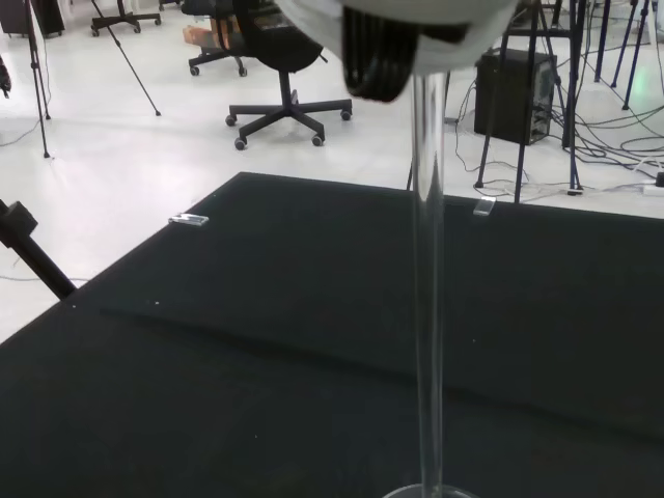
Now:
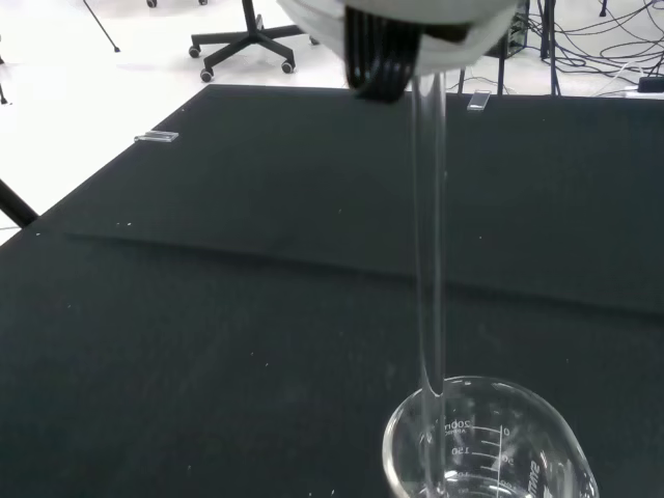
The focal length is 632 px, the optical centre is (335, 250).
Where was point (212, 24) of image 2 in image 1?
[250, 94]
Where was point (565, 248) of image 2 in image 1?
[552, 359]
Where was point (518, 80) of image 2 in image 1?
[537, 166]
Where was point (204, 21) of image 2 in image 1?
[243, 91]
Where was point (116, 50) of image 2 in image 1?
[157, 114]
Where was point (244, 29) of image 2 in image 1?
[279, 103]
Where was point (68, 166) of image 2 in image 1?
[101, 222]
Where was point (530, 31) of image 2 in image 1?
[553, 121]
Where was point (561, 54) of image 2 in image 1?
[582, 144]
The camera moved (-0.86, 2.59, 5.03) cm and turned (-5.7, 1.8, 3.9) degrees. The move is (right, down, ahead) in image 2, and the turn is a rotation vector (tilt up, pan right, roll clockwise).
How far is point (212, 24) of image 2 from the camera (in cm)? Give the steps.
Match in image 1: (250, 94)
Lens distortion: small
With the camera's turn undone = (250, 94) rotated by (5.7, -1.8, -3.9) degrees = (214, 32)
Shift in y = 32 - 24 = 8 px, too small to triangulate
Depth ≈ 358.5 cm
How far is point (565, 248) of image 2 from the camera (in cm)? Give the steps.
Match in image 1: (552, 359)
Lens distortion: small
With the camera's turn undone = (552, 359) rotated by (5.7, -1.8, -3.9) degrees = (532, 280)
Shift in x = 532 - 565 = -33 px
Pixels from centre = 532 - 335 = 197 px
Depth = (focal length × move right - pixels from centre × move ahead) / shift = (632 × (-0.86) - 197 × 5.03) / (-33) = (-543.52 - 990.91) / (-33) = -1534.43 / (-33) = 46.5 cm
